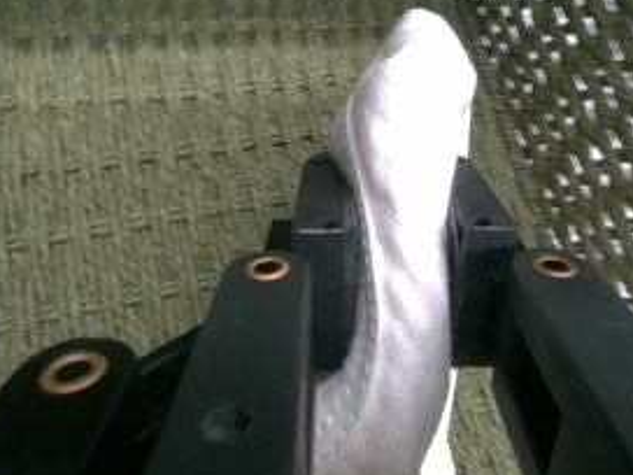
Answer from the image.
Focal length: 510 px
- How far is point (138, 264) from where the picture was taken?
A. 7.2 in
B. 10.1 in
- A.
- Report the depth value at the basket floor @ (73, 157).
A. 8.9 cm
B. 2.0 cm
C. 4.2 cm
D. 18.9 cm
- D.
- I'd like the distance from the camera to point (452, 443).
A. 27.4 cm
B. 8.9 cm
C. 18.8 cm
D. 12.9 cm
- C.
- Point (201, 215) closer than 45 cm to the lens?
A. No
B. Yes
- B.
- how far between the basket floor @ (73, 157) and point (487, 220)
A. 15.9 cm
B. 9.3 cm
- A.
